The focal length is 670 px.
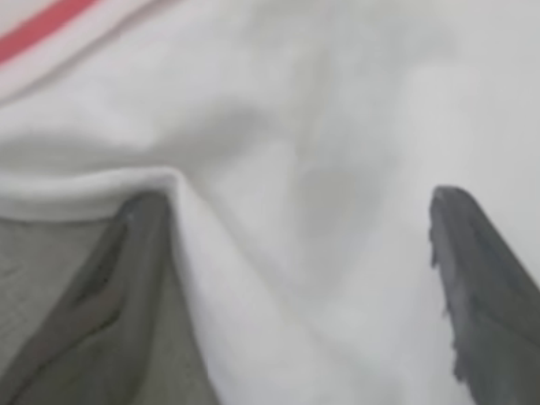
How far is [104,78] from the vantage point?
0.098 m

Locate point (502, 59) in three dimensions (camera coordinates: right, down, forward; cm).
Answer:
(4.6, -2.8, 12.9)

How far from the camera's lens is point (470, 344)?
0.274 feet

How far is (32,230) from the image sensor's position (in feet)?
0.316

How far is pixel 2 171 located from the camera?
0.094m

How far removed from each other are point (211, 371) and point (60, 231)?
0.097ft

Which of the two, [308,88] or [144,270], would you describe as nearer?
[144,270]

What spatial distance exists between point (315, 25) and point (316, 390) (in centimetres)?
6.0

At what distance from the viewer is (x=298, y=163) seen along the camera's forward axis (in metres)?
0.108

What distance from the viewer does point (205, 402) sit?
10.0 cm

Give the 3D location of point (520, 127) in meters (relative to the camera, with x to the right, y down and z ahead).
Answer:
(0.048, -0.014, 0.126)

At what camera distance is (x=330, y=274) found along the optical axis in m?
0.106

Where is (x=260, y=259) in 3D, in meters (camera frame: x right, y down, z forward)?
(-0.001, 0.009, 0.103)

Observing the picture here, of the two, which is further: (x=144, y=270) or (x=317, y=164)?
(x=317, y=164)

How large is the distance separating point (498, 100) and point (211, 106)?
0.193ft

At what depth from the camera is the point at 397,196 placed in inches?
4.48

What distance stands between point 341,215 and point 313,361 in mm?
24

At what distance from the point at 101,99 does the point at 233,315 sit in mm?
37

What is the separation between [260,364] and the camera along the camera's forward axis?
0.321 ft
